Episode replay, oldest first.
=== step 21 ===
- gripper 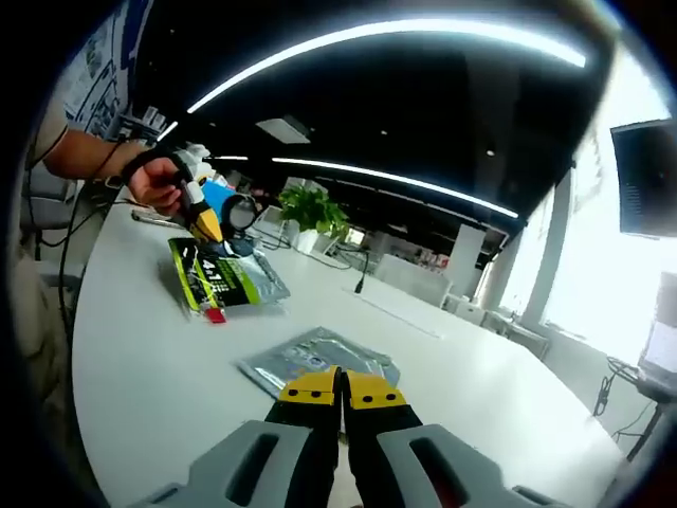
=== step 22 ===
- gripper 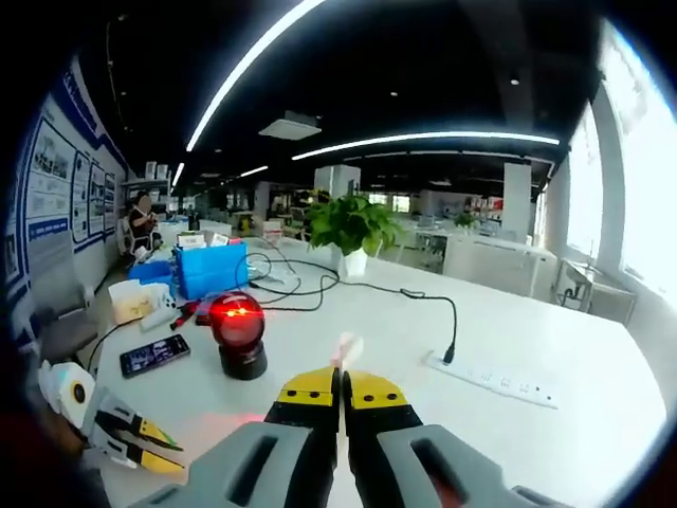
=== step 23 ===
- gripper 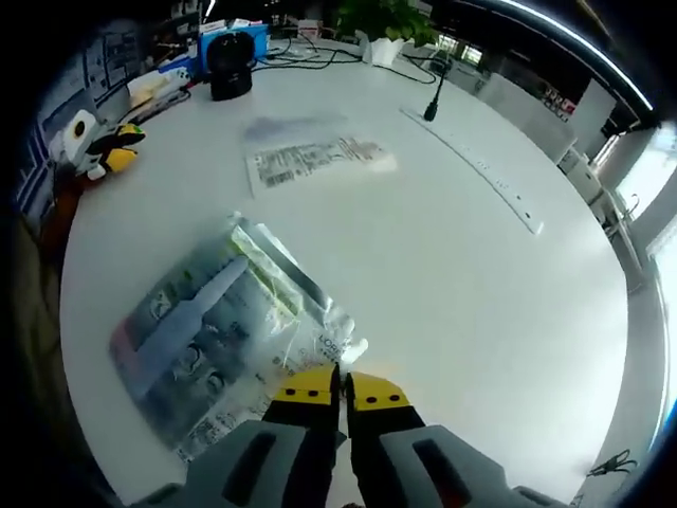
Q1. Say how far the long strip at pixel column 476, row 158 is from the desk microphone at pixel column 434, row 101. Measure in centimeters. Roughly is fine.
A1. 12 centimetres

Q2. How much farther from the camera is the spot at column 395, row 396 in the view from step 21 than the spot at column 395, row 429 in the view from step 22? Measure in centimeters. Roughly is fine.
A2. 2 centimetres

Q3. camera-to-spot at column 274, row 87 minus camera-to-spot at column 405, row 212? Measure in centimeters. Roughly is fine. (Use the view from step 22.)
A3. -305 centimetres

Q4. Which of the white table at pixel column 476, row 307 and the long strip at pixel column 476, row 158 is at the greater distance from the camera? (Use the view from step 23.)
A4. The long strip

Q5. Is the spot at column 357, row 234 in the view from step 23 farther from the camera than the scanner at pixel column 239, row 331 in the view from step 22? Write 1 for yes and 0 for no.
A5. 0

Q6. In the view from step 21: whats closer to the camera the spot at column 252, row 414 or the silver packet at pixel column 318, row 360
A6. The spot at column 252, row 414

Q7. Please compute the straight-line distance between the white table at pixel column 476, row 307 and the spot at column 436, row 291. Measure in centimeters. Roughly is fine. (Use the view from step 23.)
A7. 4 centimetres

